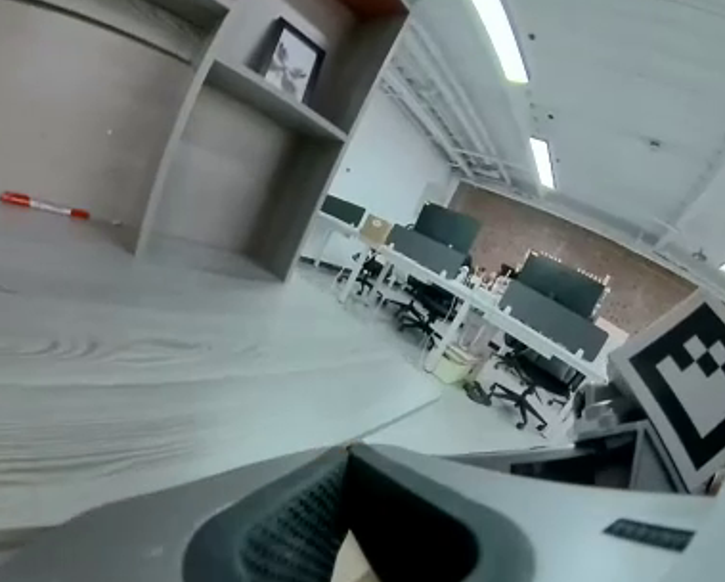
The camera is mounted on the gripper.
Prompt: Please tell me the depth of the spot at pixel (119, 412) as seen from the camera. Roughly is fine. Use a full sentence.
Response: The image puts the spot at pixel (119, 412) at a depth of 13 cm.

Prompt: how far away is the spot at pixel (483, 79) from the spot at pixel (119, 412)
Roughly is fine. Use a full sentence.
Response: Between the spot at pixel (119, 412) and the spot at pixel (483, 79), the distance is 376 cm.

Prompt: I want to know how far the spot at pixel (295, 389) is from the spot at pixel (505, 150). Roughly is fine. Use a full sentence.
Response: In the real scene, the spot at pixel (295, 389) and the spot at pixel (505, 150) are separated by 490 cm, point to point.

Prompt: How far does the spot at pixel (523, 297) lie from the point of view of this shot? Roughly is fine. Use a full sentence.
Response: The estimated depth of the spot at pixel (523, 297) from the camera is 206 cm.

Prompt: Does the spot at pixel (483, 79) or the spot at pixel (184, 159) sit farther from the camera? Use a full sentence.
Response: Measured from the camera, the farther of the spot at pixel (483, 79) and the spot at pixel (184, 159) is the spot at pixel (483, 79).

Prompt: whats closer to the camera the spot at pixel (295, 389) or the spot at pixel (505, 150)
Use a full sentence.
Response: In the comparison between the spot at pixel (295, 389) and the spot at pixel (505, 150), the closer to the camera is the spot at pixel (295, 389).

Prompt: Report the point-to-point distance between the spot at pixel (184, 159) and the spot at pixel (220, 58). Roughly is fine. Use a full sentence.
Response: In the real scene, the spot at pixel (184, 159) and the spot at pixel (220, 58) are separated by 20 cm, point to point.

